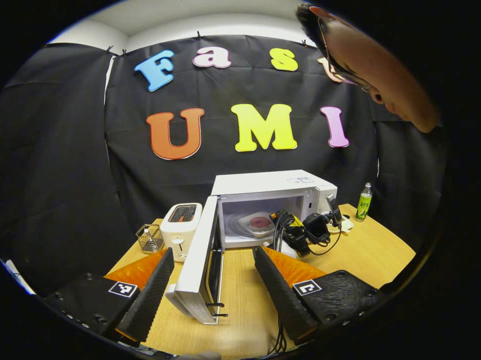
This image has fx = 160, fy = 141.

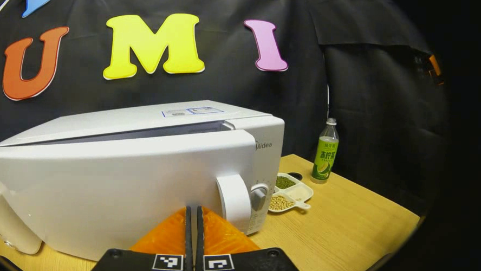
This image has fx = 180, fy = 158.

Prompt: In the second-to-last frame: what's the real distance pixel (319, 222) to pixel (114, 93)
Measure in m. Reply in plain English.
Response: About 1.178 m, straight-line.

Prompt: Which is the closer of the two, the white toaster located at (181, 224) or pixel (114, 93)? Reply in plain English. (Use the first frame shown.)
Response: The white toaster located at (181, 224).

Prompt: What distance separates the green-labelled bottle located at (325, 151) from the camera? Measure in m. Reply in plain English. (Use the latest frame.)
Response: 0.448 m.

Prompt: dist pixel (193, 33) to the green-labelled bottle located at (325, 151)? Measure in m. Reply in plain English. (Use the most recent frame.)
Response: I get 0.629 m.

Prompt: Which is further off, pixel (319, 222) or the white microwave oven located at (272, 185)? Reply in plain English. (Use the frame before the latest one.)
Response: It would be the white microwave oven located at (272, 185).

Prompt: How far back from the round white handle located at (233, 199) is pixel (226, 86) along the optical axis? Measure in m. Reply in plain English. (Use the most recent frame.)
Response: Depth difference is 0.486 m.

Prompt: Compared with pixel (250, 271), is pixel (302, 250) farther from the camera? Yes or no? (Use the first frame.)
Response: no

